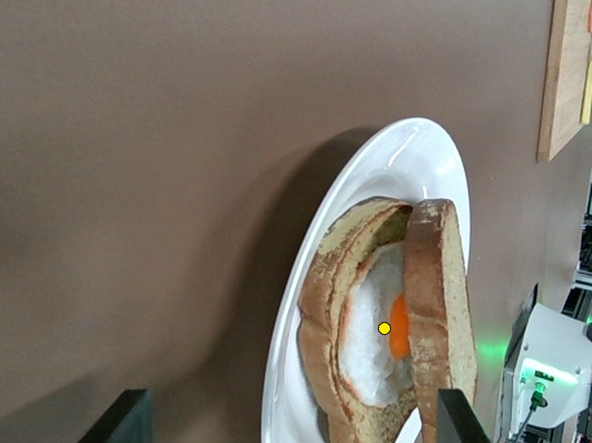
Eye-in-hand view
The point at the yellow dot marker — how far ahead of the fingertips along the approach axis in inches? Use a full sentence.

Along the tool axis, the point at the yellow dot marker sits beyond the tool tip by 3.6 in.

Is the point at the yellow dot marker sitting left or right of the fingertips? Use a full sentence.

To reach the point at the yellow dot marker, the hand has to go right.

